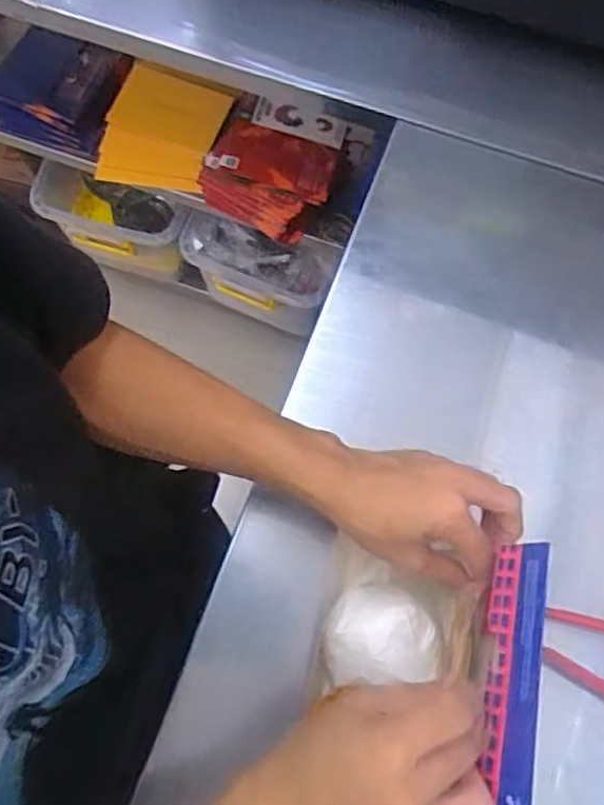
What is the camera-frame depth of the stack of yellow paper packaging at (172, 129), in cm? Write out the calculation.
Edges: (169, 70), (128, 186)
Actual size across the line of sight ≈ 18.9 cm
Apparent size = sqrt((169 - 128)^2 + (186 - 70)^2) = 123 px
Focal length ≈ 700 px
Depth = focal length * actual size / apparent size = 700 * 18.9 / 123 = 107.6 cm
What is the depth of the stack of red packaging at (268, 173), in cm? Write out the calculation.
Edges: (205, 158), (326, 202)
Actual size across the line of sight ≈ 19.0 cm
Apparent size = sqrt((326 - 205)^2 + (202 - 158)^2) = 129 px
Depth = focal length * actual size / apparent size = 700 * 19.0 / 129 = 103.1 cm
